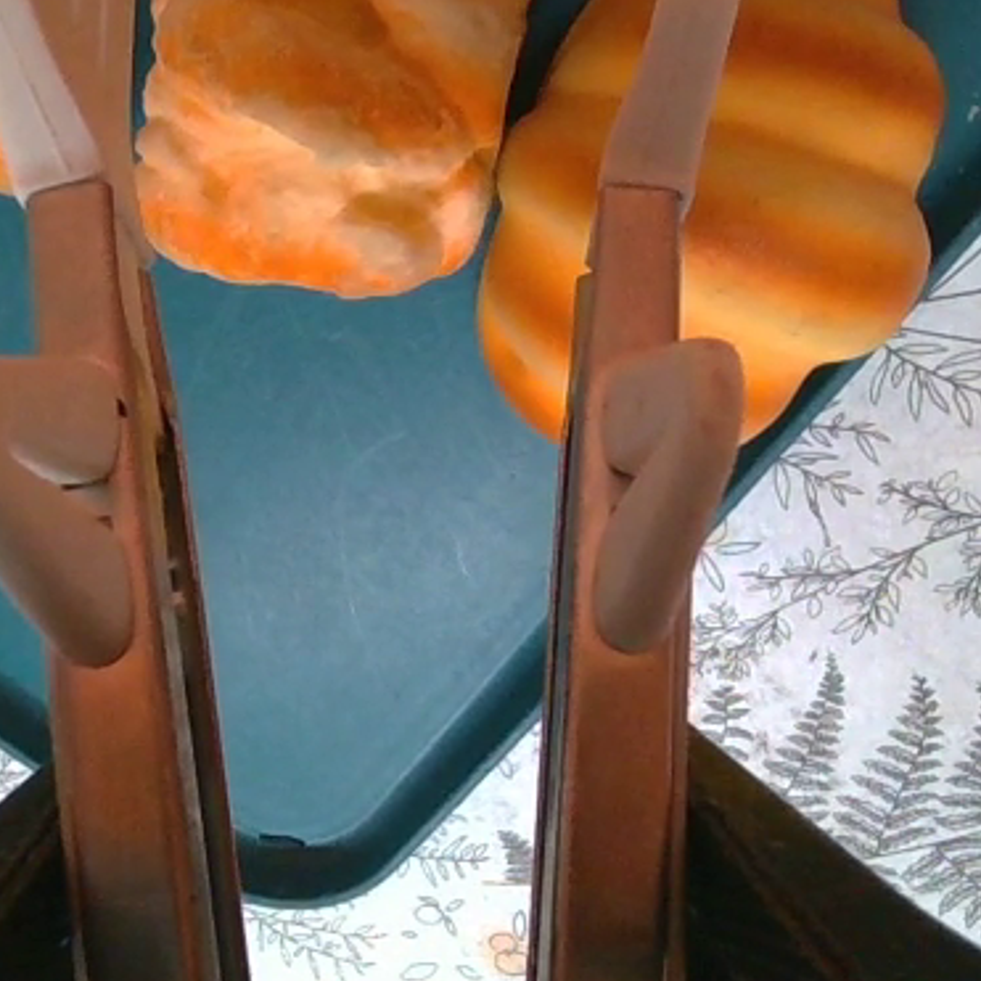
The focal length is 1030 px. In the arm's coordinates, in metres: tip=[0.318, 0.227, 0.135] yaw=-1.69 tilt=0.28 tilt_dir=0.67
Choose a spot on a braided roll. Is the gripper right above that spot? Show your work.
Braided roll: pixel (345, 40)
Going straight down, the gripper lands at: (495, 435)
Error right in the image ≈ -0.019 m
Error up in the image ≈ 0.071 m
Image right, in the arm's axes = (cos(yaw), sin(yaw)) = (cos(-1.69), sin(-1.69)) = (-0.119, -0.993)
Image up, in the arm's axes = (-sin(yaw), cos(yaw)) = (0.993, -0.119)
Move = error right × image right + error up × image up = -0.019 × (-0.119, -0.993) + 0.071 × (0.993, -0.119) = (0.073, 0.010) m
New position = tip + move = (0.318, 0.227) + (0.073, 0.010) = (0.391, 0.237) m
Length of the move = √(0.073² + 0.010²) = 0.074 m
Lined up (within 0.02 m)? 0.074 ≥ 0.02, so no
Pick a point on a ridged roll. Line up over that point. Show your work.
Ridged roll: pixel (794, 157)
Going straight down, the gripper lands at: (495, 435)
Error right in the image ≈ 0.044 m
Error up in the image ≈ 0.055 m
Image right, in the arm's axes = (cos(yaw), sin(yaw)) = (cos(-1.69), sin(-1.69)) = (-0.119, -0.993)
Image up, in the arm's axes = (-sin(yaw), cos(yaw)) = (0.993, -0.119)
Move = error right × image right + error up × image up = 0.044 × (-0.119, -0.993) + 0.055 × (0.993, -0.119) = (0.049, -0.050) m
New position = tip + move = (0.318, 0.227) + (0.049, -0.050) = (0.367, 0.177) m
Length of the move = √(0.049² + (-0.050)²) = 0.070 m
Lined up already (within 0.02 m)? 0.070 ≥ 0.02, so no
